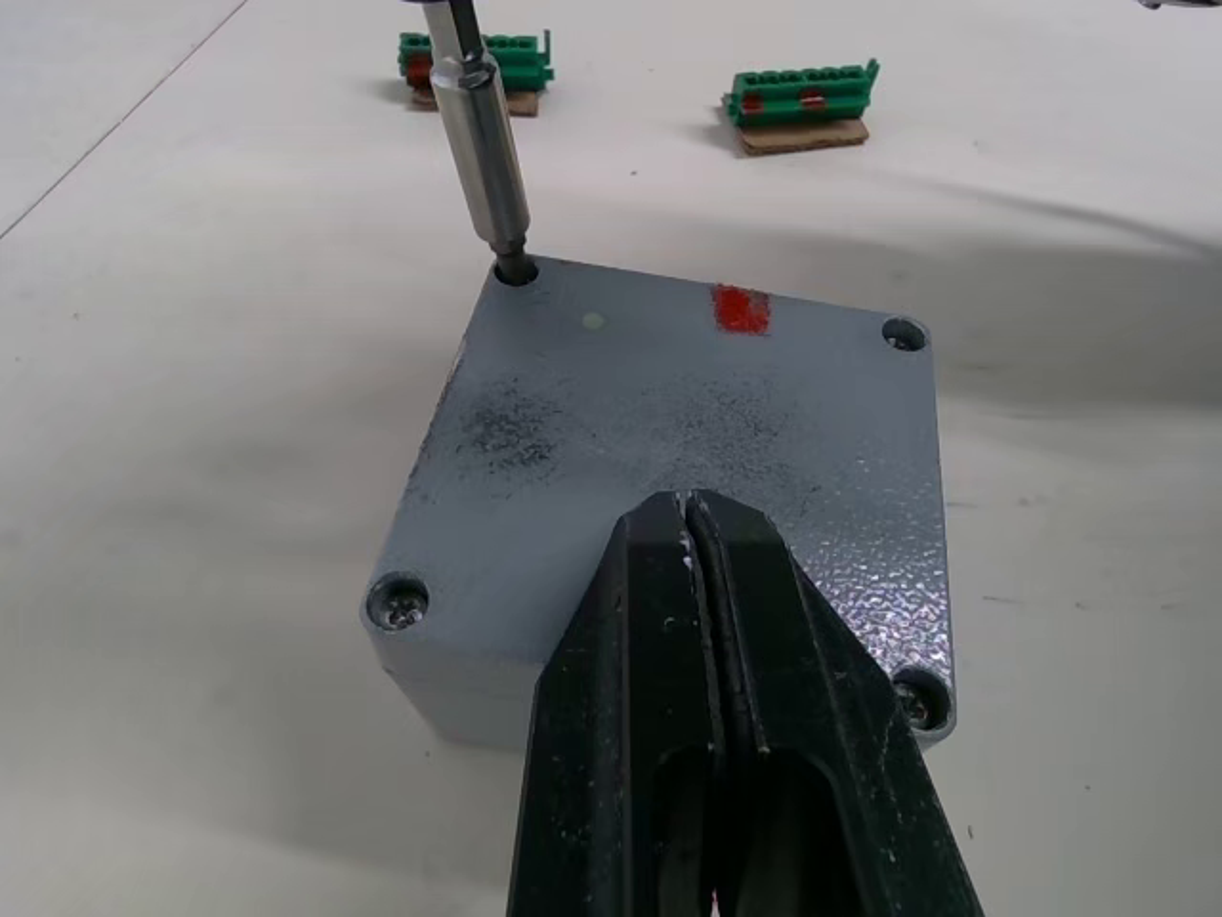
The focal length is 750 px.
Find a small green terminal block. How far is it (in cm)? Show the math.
Position in the image: (833, 94)
Edges: (725, 103), (871, 88)
Size in pixels = √((871 - 725)² + (103 - 88)²) = 147 px
Actual size ≈ 4.6 cm
Depth = focal length · actual size / size in pixels = 750 · 4.6 / 147 = 23.5 cm
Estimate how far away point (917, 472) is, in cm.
10.8
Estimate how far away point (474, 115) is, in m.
0.10
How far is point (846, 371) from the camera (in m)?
0.12
